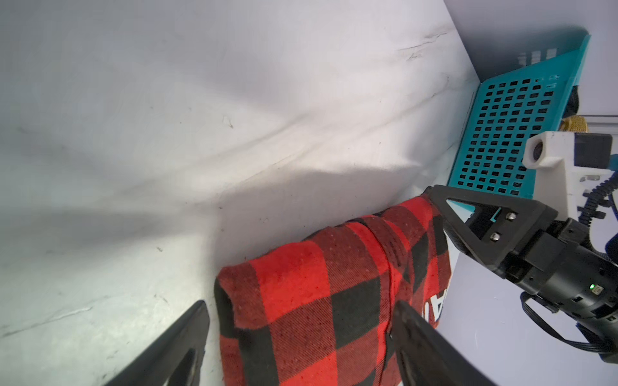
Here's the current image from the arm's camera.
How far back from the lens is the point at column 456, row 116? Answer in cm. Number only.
33
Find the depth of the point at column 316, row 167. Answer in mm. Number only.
165
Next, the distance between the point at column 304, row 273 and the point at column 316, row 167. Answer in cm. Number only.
7
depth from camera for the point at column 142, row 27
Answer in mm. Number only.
86
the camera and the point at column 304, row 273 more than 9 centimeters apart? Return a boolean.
True
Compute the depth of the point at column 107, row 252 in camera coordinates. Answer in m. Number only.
0.10
